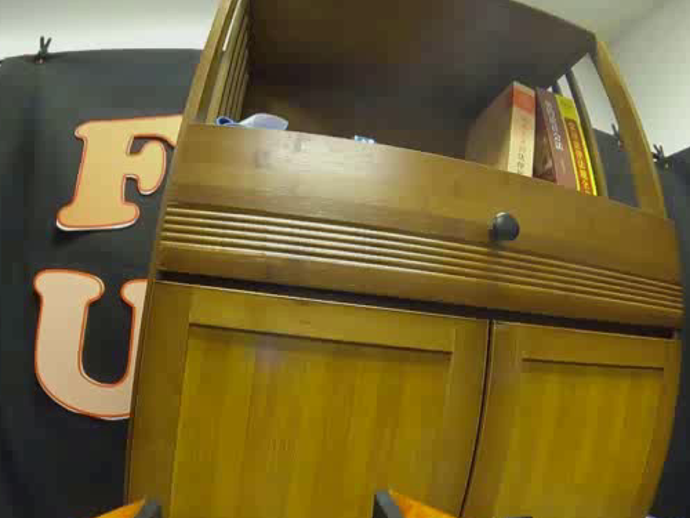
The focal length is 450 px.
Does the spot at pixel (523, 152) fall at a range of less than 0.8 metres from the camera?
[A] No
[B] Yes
[B]
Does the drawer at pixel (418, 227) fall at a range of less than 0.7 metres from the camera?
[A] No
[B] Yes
[B]
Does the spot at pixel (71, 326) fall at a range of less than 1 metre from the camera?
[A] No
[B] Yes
[B]
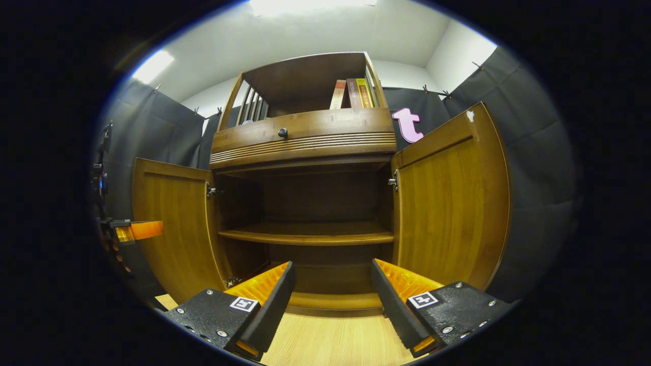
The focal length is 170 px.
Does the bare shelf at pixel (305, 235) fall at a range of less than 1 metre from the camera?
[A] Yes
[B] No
[A]
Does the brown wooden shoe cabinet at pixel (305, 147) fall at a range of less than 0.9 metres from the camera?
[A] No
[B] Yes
[B]
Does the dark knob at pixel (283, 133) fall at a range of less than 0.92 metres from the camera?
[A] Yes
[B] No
[A]
